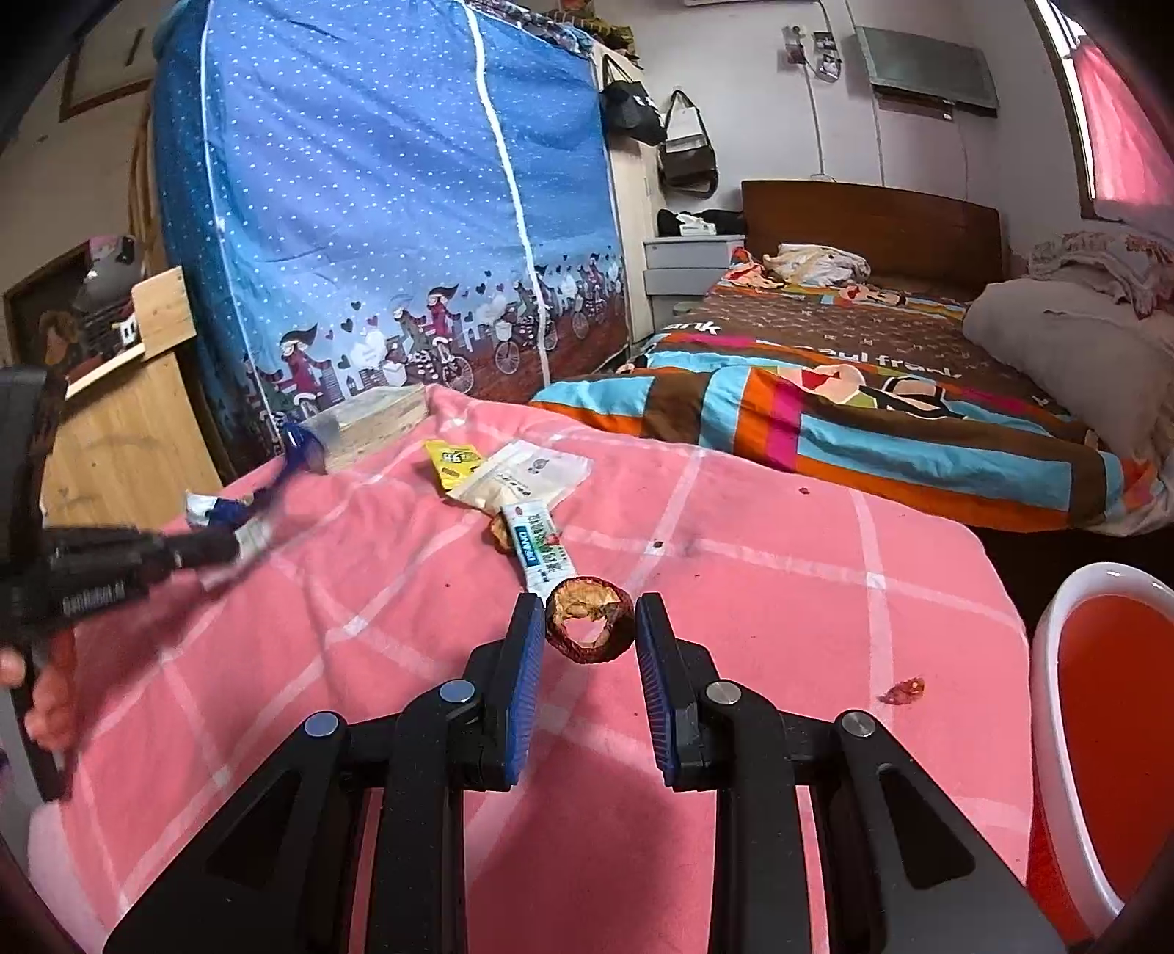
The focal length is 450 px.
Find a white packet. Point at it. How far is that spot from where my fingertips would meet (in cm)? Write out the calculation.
Where the fingertips would meet: at (586, 615), depth ≈ 12.9 cm
White packet: at (522, 478), depth ≈ 26.3 cm
Forward = object depth - fingertip depth = 26.3 - 12.9 = 13.4 cm
Right of the fingertips ≈ -3.7 cm
Down from the fingertips ≈ -4.4 cm
Straight-line distance = √(forward² + right² + down²) = √(13.4² + (-3.7)² + (-4.4)²) = 14.6 cm
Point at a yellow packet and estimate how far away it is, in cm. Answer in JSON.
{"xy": [453, 459], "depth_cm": 28.4}
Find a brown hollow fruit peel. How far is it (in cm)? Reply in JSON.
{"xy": [580, 602], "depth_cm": 12.4}
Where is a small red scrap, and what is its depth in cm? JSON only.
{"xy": [903, 690], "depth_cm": 11.5}
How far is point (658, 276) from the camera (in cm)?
193.5
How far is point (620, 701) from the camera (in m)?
0.13
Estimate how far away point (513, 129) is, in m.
0.96
